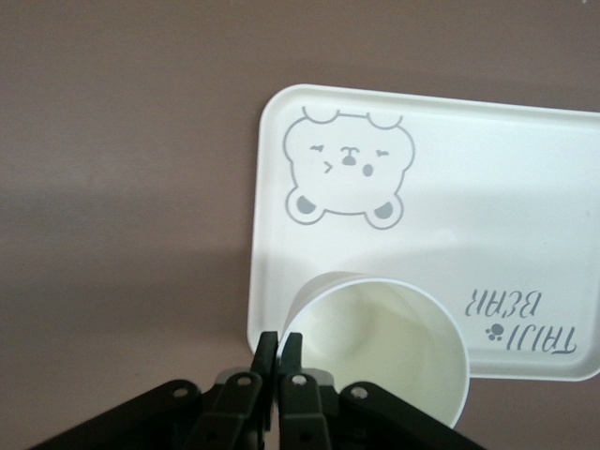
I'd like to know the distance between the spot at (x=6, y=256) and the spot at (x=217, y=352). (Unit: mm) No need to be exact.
I'd say 179 mm.

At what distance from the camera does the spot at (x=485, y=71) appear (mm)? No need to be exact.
Roughly 286 mm.

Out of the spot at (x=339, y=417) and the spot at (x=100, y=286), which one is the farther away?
Farther: the spot at (x=100, y=286)

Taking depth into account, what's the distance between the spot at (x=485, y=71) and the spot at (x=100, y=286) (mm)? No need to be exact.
Somewhere around 348 mm.

